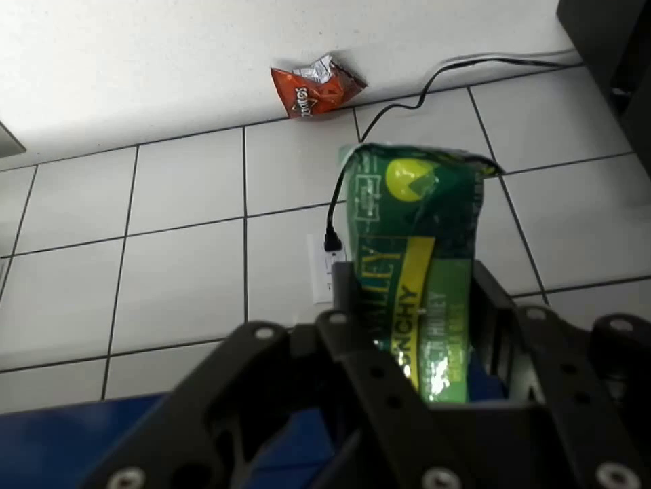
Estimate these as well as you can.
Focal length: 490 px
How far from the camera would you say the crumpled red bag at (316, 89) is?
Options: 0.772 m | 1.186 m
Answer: 0.772 m
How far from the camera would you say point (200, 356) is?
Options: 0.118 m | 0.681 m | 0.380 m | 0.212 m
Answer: 0.681 m
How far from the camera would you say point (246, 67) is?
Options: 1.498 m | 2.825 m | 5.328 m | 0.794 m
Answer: 0.794 m
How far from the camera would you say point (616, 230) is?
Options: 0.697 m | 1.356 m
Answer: 0.697 m
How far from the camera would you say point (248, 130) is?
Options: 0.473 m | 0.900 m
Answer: 0.900 m
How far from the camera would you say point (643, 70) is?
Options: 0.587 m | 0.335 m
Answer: 0.587 m
